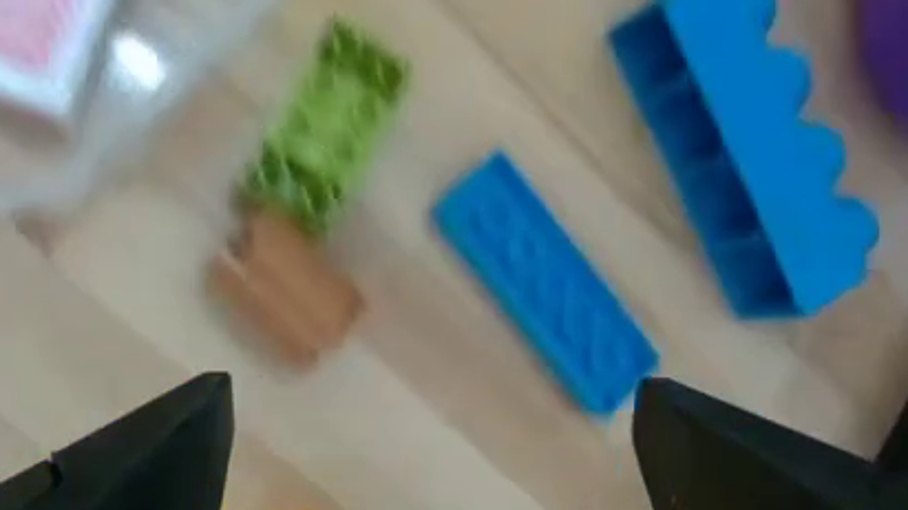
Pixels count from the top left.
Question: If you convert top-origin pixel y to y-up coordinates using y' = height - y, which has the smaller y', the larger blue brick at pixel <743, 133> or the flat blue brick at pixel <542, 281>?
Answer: the flat blue brick

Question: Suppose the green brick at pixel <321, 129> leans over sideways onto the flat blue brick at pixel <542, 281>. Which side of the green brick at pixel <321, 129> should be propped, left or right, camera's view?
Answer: right

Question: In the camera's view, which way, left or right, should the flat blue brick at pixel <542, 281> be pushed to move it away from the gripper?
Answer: right

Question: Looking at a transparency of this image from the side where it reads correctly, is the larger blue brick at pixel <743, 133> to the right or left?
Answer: right

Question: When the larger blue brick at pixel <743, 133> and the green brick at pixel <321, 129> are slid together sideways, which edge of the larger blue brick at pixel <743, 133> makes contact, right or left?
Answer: left

